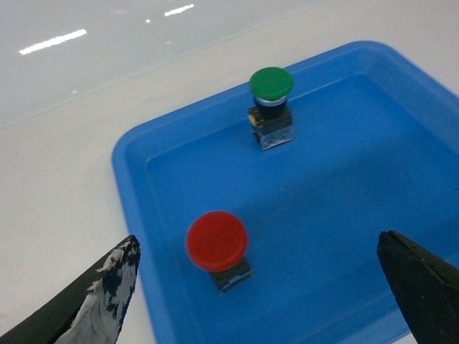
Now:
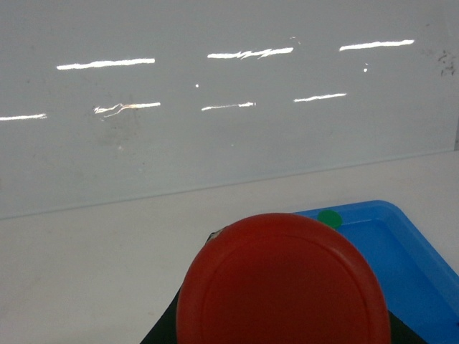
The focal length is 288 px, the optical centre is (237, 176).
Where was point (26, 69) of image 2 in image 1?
out of view
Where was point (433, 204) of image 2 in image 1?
[440, 33]
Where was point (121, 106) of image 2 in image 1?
out of view
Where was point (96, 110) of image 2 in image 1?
out of view
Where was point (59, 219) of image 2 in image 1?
out of view
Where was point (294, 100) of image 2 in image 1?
out of view
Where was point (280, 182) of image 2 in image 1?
[204, 55]
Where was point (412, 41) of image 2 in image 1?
out of view
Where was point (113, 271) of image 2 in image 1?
out of view
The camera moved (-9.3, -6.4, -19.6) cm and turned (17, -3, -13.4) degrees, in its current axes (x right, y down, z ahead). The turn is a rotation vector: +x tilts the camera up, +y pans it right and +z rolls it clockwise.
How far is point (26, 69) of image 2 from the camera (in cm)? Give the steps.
In image 1: out of view, so can't triangulate
Depth by eye ≈ 50.2 cm
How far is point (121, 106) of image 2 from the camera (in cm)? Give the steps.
In image 1: out of view, so can't triangulate
Depth by eye ≈ 55.2 cm
